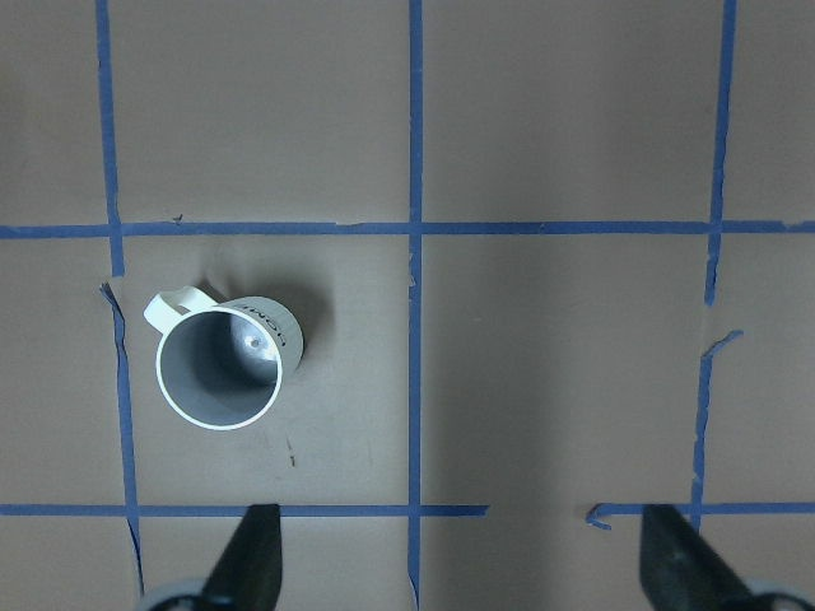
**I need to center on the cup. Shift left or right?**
Left.

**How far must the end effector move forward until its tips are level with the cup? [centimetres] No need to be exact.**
~32 cm.

